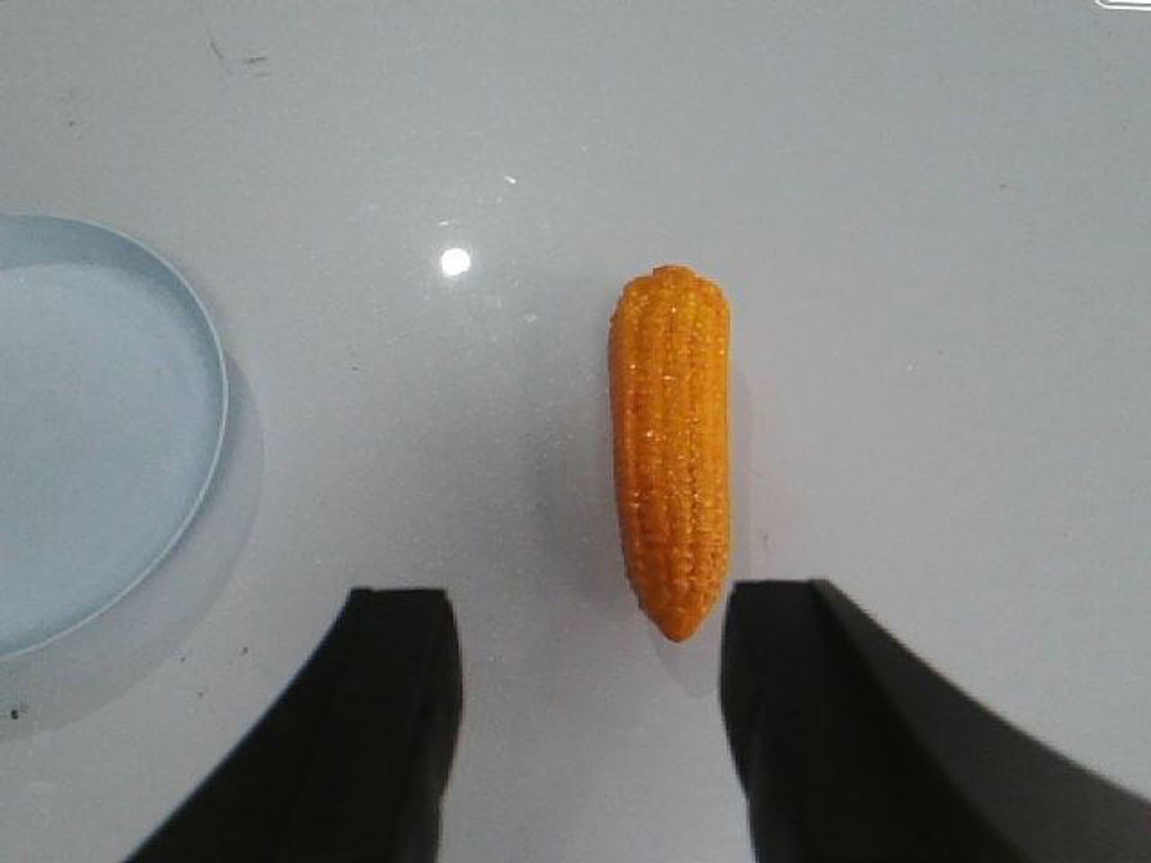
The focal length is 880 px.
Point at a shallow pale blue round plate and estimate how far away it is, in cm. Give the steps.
Position in the image: (114, 376)
Opposite edges: (114, 232), (114, 603)
Apparent size = 603 - 232 = 371 px
Real size ~ 16.3 cm
Depth = focal length * real size / apparent size = 880 * 16.3 / 371 = 38.7 cm
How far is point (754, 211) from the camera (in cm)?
38.6
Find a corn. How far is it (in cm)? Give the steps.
Position in the image: (669, 322)
Opposite edges: (669, 266), (669, 637)
Apparent size = 637 - 266 = 371 px
Real size ~ 13.5 cm
Depth = focal length * real size / apparent size = 880 * 13.5 / 371 = 32.0 cm
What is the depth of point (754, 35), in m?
0.419
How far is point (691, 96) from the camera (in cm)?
40.9
